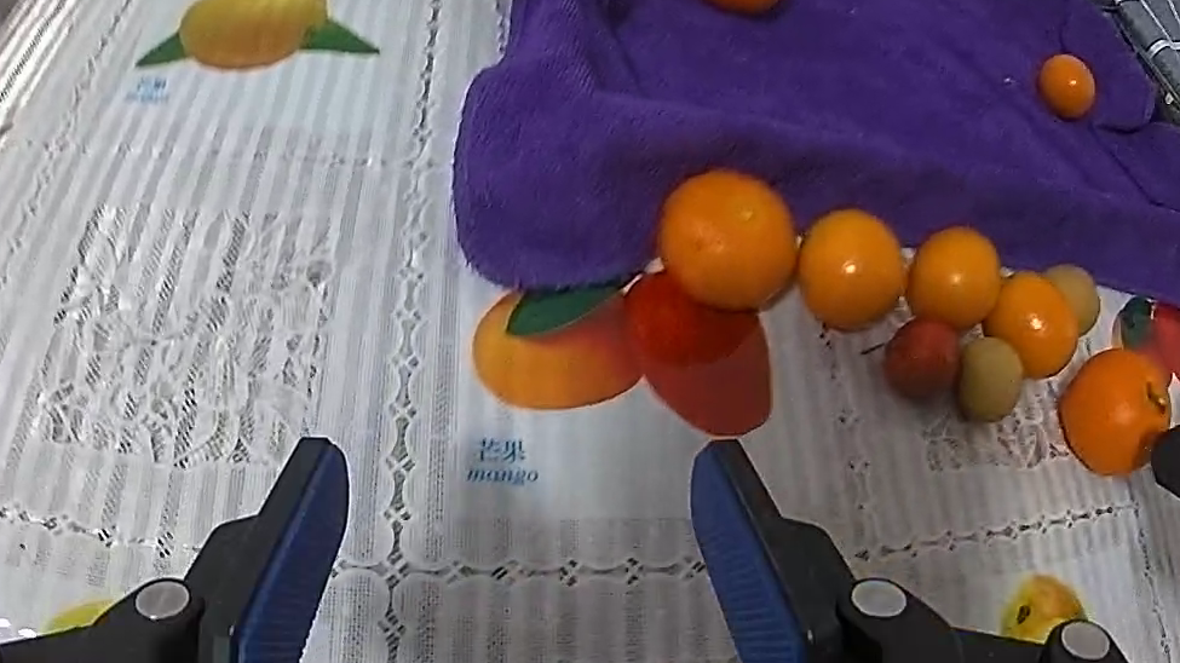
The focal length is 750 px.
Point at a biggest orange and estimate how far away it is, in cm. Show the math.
Pixel: (723, 225)
Opposite edges: (726, 169), (726, 309)
Size in the image = 309 − 169 = 140 px
True size ≈ 3.8 cm
Depth = focal length × true size ÷ size in the image = 750 × 3.8 ÷ 140 = 20.4 cm
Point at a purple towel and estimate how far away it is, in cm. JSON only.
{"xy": [884, 88], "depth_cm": 27.7}
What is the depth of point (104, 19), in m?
0.247
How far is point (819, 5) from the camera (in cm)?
30.3
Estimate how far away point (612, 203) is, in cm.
19.8
